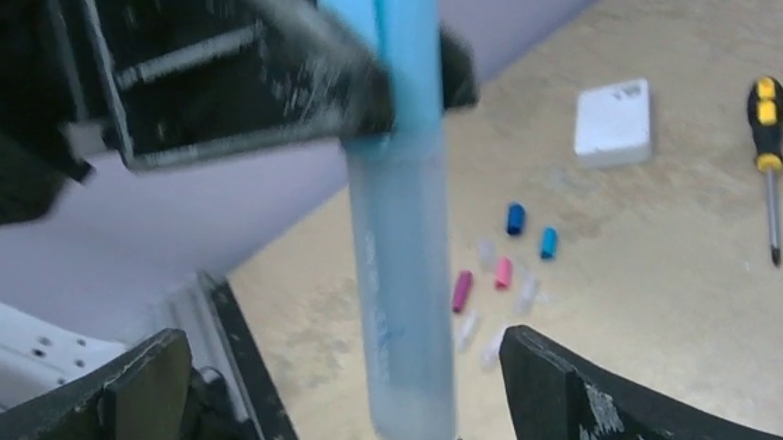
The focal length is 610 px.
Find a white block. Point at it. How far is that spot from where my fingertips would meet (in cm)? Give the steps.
Where the fingertips would meet: pixel (346, 336), depth ≈ 14.8 cm
White block: pixel (612, 122), depth ≈ 60.7 cm
Ahead = object depth − fingertip depth = 60.7 − 14.8 = 45.9 cm
Right of the fingertips ≈ 26.0 cm
Down from the fingertips ≈ -13.2 cm
Distance = √(ahead² + right² + down²) = √(45.9² + 26.0² + (-13.2)²) = 54.4 cm
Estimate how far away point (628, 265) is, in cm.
51.5
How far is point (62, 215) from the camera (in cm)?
69.1
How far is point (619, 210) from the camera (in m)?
0.559
